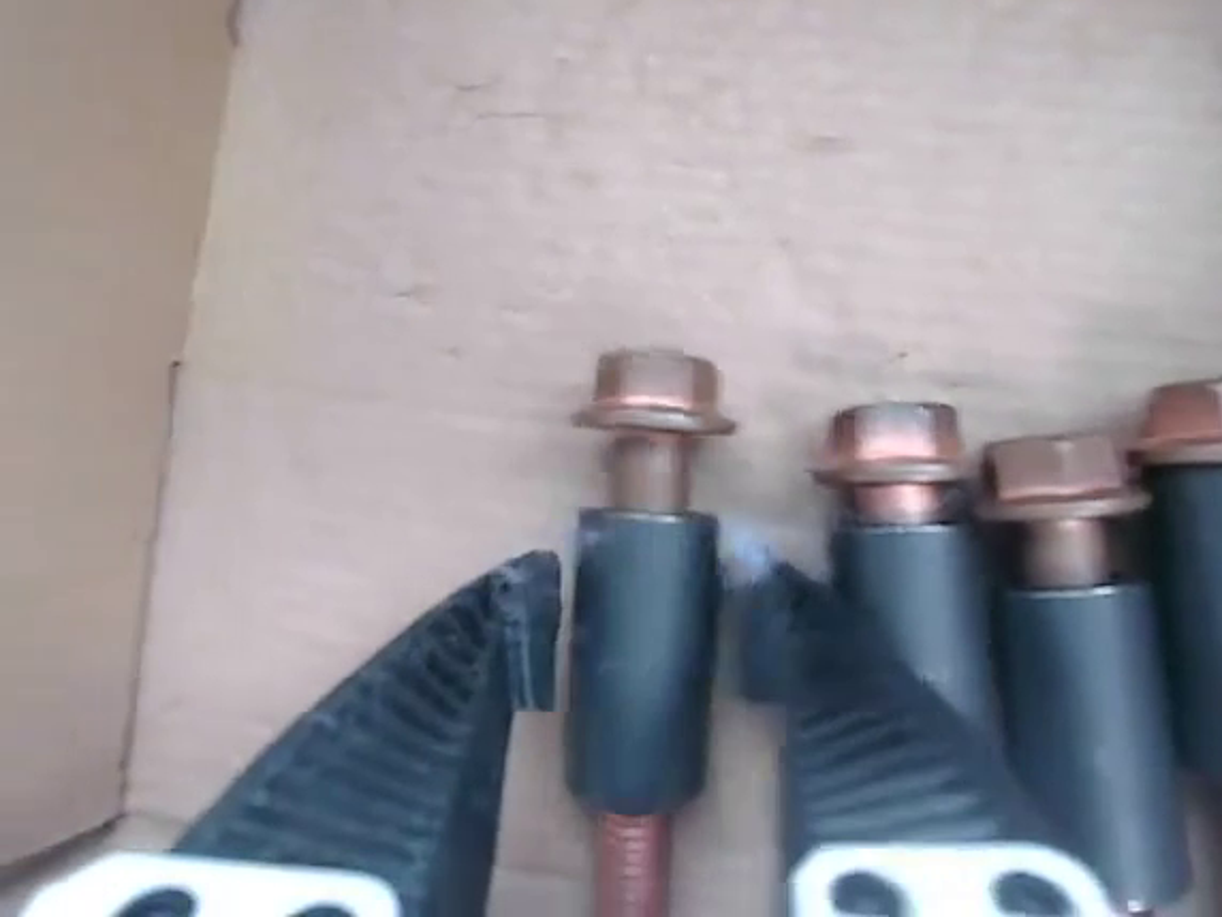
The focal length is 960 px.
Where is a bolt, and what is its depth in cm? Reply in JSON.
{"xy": [889, 458], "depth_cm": 11.8}
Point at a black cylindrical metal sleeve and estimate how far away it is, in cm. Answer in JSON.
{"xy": [648, 584], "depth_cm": 12.2}
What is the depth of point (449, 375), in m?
0.15
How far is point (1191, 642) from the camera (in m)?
0.11
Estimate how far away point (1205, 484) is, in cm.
11.3
